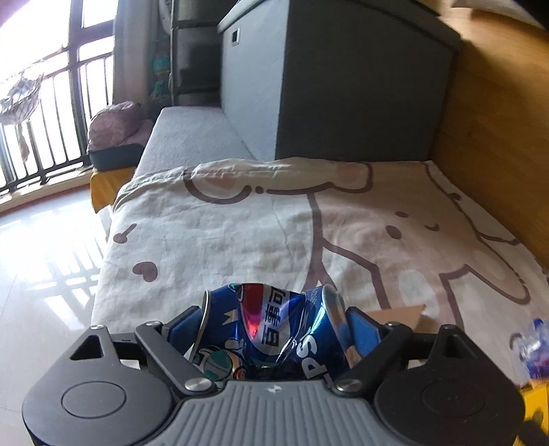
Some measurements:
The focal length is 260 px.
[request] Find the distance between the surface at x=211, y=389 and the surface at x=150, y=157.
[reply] 0.506 m
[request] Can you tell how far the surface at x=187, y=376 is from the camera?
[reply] 0.062 m
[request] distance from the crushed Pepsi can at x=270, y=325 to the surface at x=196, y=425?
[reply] 0.092 m
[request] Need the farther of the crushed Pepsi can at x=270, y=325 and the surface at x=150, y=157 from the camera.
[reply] the surface at x=150, y=157
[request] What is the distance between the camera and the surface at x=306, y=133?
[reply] 0.350 m
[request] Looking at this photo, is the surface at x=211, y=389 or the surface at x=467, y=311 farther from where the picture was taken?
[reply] the surface at x=467, y=311
